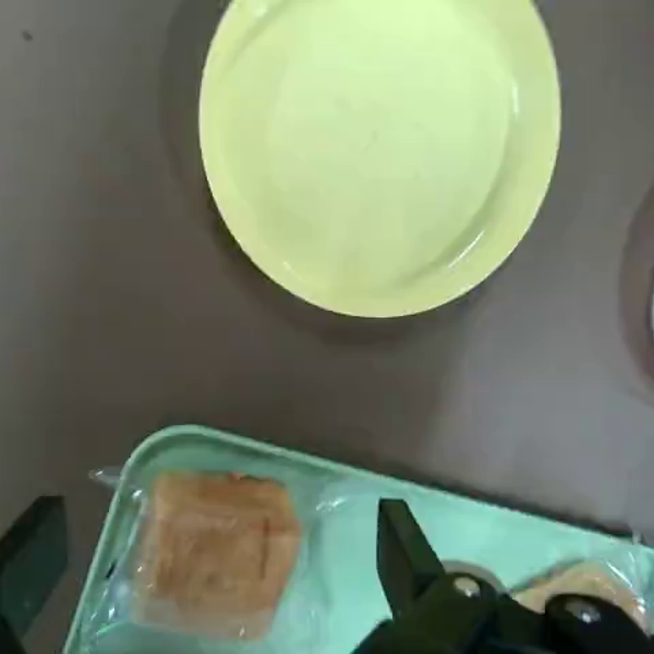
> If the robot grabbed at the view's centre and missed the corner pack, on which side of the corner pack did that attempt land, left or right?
Right.
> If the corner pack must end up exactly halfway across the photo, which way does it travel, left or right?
Right.
